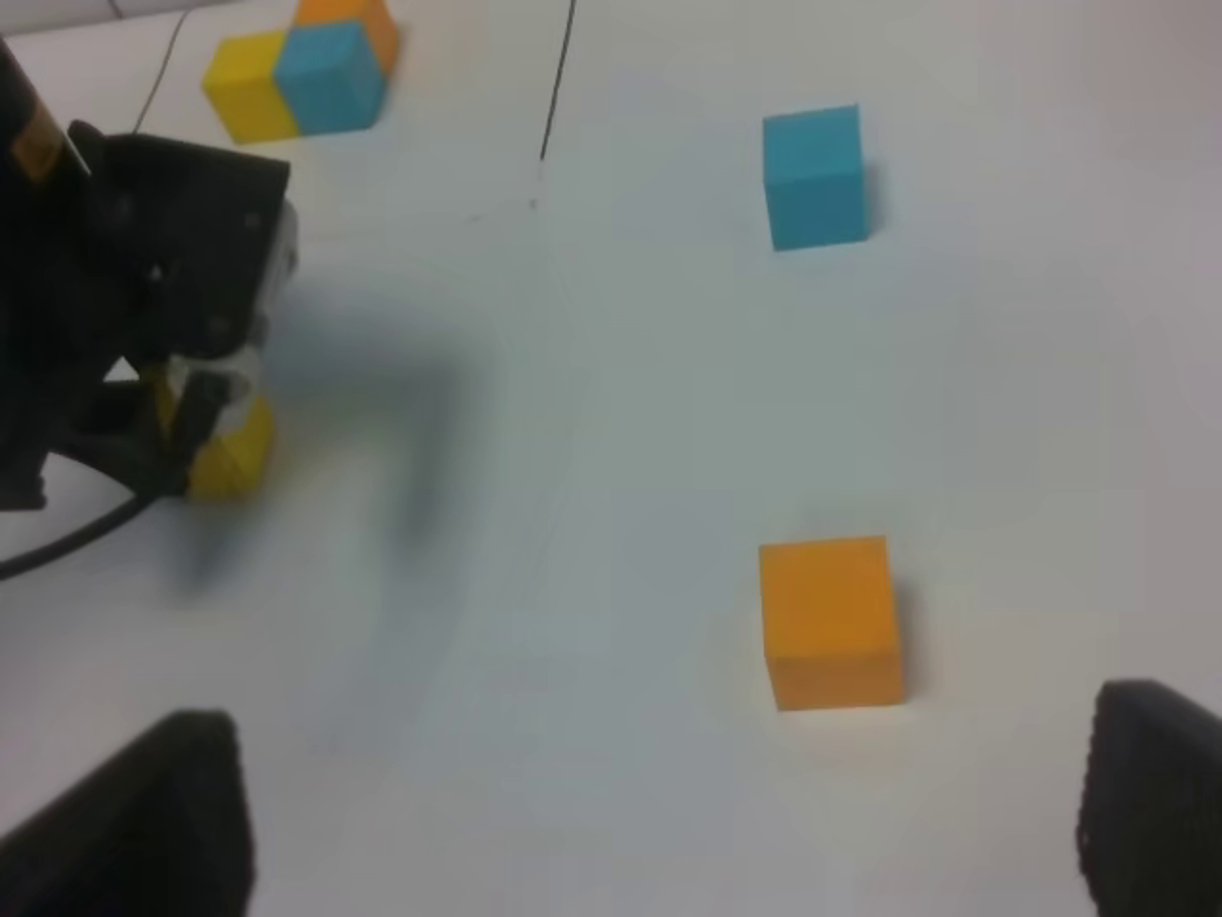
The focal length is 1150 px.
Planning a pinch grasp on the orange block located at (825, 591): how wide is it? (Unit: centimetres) 3.9 cm
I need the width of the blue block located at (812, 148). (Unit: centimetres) 3.8 cm
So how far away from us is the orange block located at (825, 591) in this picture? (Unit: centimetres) 35.9 cm
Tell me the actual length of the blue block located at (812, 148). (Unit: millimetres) 55 mm
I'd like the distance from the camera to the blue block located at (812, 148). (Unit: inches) 18.7 in
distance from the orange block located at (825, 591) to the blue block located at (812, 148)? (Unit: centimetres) 20.7 cm
